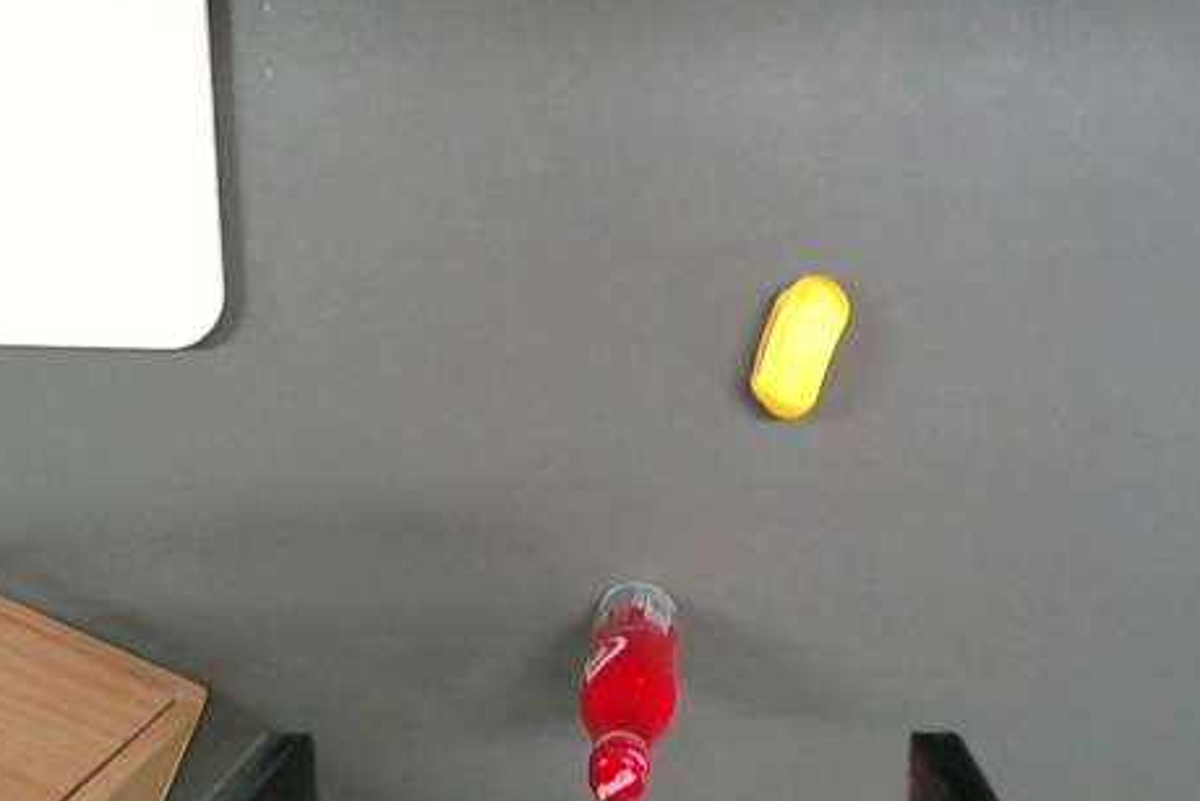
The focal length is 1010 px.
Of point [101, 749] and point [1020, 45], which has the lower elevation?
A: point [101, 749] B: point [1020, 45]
B

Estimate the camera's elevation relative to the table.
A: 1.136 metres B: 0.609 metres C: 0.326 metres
B

